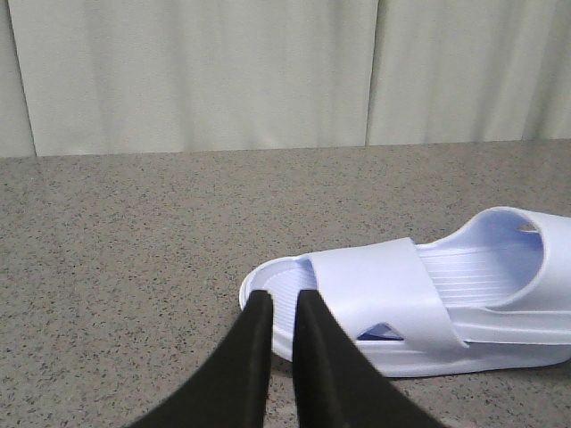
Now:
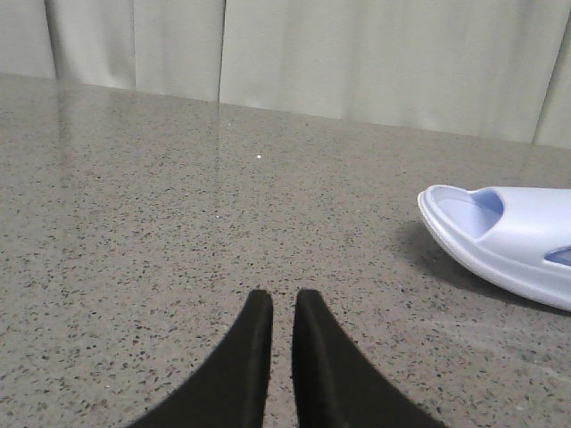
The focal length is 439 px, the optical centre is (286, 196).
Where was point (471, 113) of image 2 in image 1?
[307, 126]
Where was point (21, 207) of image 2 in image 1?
out of view
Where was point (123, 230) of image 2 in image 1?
out of view
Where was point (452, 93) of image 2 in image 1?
[285, 110]
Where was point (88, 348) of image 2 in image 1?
out of view
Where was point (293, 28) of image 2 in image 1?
[102, 66]
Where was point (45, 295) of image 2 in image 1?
out of view
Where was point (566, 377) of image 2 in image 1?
out of view
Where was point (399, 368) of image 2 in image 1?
out of view
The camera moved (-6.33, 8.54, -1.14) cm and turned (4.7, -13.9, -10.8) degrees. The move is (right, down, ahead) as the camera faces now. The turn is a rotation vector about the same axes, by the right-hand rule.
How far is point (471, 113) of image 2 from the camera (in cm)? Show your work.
Match in image 1: (307, 126)
Lens distortion: small
With the camera's turn undone = (307, 126) rotated by (-4.7, 13.9, 10.8) degrees = (426, 176)
Parallax in y = 176 - 113 = 63 px
Pixels from centre = 176 - 196 = -20 px
Depth = (focal length · move down - pixels from centre · move ahead) / parallax = (439 · 8.54 - (-20) · (-1.14)) / 63 = (3749.06 - 22.8) / 63 = 3726.26 / 63 = 59.1 cm
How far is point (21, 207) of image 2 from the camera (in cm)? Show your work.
Match in image 1: out of view, so can't triangulate
Depth ≈ 30.9 cm
